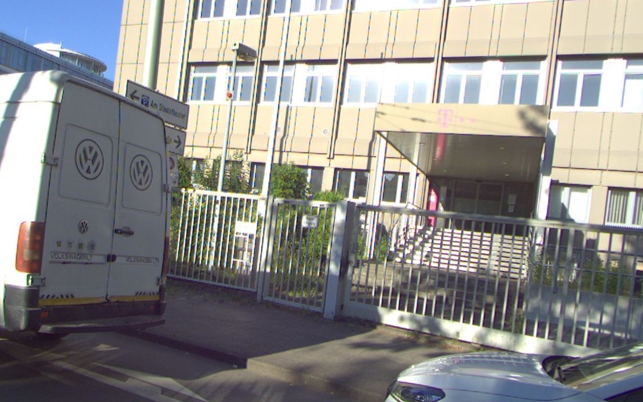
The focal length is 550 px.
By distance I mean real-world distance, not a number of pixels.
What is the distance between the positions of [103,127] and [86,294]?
58.0 inches

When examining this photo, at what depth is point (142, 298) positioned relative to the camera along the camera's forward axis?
5.38 m

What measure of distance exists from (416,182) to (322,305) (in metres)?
16.6

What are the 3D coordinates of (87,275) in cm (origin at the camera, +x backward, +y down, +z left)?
(-467, 63, 207)

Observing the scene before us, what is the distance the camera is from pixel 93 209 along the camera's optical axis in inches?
186

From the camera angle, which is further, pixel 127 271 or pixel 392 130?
pixel 392 130

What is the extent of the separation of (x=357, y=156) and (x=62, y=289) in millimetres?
23924

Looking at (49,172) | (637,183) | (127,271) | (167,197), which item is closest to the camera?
(49,172)

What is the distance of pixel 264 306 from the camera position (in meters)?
10.2

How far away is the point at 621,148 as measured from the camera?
24410mm

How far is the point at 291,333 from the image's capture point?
816 centimetres

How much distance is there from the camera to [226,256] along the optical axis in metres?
12.6

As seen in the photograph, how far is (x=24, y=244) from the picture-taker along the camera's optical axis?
4.13 meters

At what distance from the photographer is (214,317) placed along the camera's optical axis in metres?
8.53

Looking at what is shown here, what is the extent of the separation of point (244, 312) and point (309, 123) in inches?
805

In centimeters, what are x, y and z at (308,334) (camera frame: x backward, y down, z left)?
(-817, 191, 21)

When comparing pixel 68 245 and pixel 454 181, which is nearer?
pixel 68 245

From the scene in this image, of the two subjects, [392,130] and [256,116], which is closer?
[392,130]

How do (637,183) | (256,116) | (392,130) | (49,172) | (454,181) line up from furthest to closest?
1. (256,116)
2. (454,181)
3. (637,183)
4. (392,130)
5. (49,172)

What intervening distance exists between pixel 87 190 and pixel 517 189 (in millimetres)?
23691

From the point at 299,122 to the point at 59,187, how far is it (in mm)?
25024

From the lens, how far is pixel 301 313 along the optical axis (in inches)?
391

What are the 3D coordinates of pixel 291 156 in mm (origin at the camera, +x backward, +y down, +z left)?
(-29013, -2245, 1588)
